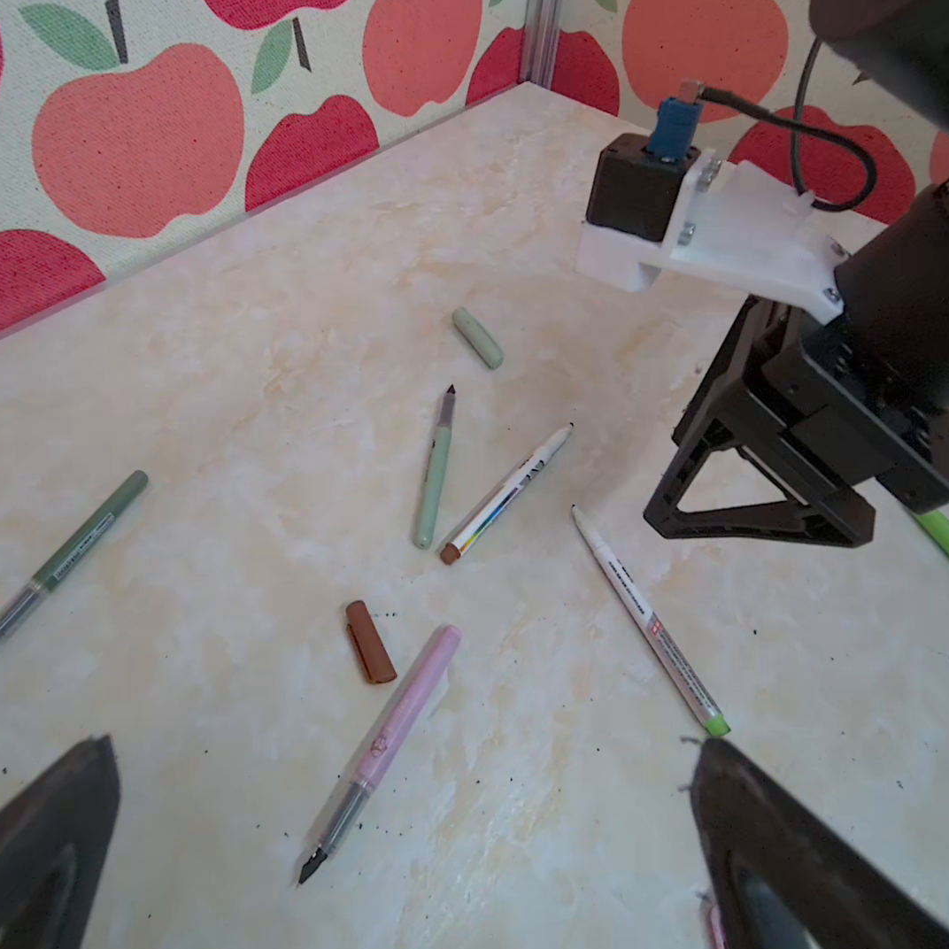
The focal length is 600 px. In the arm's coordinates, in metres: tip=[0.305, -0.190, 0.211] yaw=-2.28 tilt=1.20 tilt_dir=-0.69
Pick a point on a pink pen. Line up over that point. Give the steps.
Pink pen: at (397, 721)
Spot straight below the gripper: (410, 910)
Gap right in the image ≈ -0.006 m
Gap up in the image ≈ 0.066 m
Image right, in the arm's axes = (cos(yaw), sin(yaw)) = (cos(-2.28), sin(-2.28)) = (-0.651, -0.759)
Image up, in the arm's axes = (-sin(yaw), cos(yaw)) = (0.759, -0.651)
Move = gap right · image right + gap up · image up = -0.006 · (-0.651, -0.759) + 0.066 · (0.759, -0.651) = (0.054, -0.038) m
New position = tip + move = (0.305, -0.190) + (0.054, -0.038) = (0.359, -0.228) m
Distance to move = √(0.054² + (-0.038)²) = 0.066 m
Lined up already (within 0.02 m)? 0.066 ≥ 0.02, so no
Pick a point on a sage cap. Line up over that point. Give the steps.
Sage cap: at (478, 338)
Spot straight below the gripper: (410, 910)
Gap right in the image ≈ 0.056 m
Gap up in the image ≈ 0.318 m
Image right, in the arm's axes = (cos(yaw), sin(yaw)) = (cos(-2.28), sin(-2.28)) = (-0.651, -0.759)
Image up, in the arm's axes = (-sin(yaw), cos(yaw)) = (0.759, -0.651)
Move = gap right · image right + gap up · image up = 0.056 · (-0.651, -0.759) + 0.318 · (0.759, -0.651) = (0.205, -0.250) m
New position = tip + move = (0.305, -0.190) + (0.205, -0.250) = (0.510, -0.440) m
Distance to move = √(0.205² + (-0.250)²) = 0.323 m
Lined up already (within 0.02 m)? 0.323 ≥ 0.02, so no
